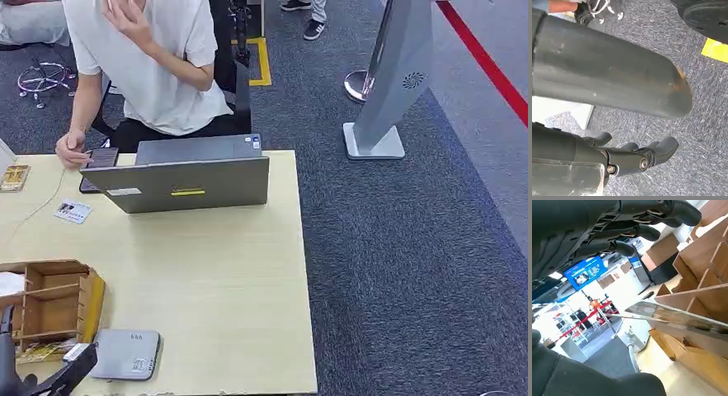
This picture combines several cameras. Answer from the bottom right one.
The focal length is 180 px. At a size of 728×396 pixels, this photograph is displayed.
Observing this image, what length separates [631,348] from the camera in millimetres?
325

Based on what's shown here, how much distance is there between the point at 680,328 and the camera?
0.384 ft

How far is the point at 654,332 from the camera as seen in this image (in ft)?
0.694

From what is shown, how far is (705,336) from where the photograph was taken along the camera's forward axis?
3.45 inches

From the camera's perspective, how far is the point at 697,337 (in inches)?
3.91

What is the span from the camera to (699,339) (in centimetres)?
9.8
